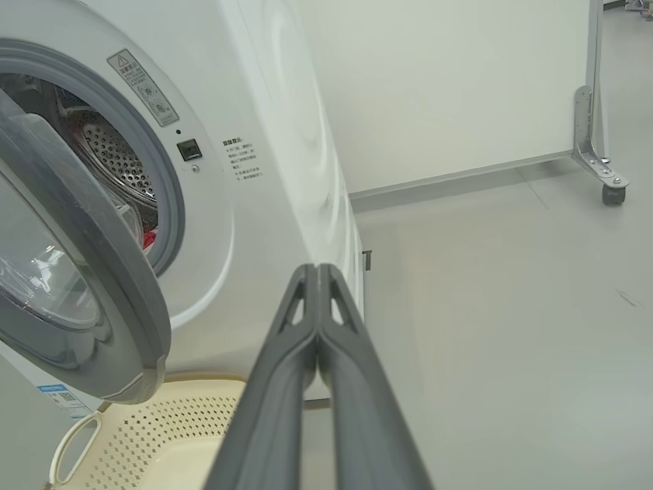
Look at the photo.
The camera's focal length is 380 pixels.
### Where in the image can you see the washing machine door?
<116, 294>

